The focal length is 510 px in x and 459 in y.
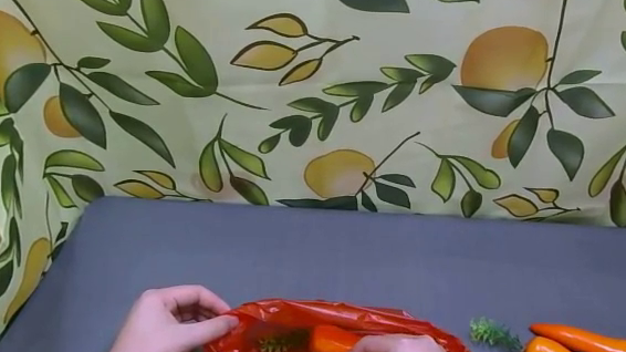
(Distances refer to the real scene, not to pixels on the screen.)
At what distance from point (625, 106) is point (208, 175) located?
607 mm

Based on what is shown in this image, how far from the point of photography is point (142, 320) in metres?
0.529

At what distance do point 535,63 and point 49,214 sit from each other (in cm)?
64.0

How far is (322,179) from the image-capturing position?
2.634ft

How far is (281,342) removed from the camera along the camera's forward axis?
63.7cm

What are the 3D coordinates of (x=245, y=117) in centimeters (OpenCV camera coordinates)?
(-9.0, -8.9, 70.2)

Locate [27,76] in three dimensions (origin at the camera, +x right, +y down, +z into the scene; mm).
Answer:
(-352, -138, 651)

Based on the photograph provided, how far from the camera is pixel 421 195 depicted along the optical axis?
0.813 meters

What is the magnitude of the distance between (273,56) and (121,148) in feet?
1.032

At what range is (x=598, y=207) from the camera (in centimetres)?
81.8

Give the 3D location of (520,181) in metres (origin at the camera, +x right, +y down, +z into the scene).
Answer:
(0.319, 0.009, 0.770)

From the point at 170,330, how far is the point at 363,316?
20.5cm

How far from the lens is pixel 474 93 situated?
640 mm

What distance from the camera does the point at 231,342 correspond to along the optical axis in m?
0.575

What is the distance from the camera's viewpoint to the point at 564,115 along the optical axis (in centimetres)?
66.9

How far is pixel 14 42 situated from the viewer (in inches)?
24.21

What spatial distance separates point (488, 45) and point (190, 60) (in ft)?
1.168
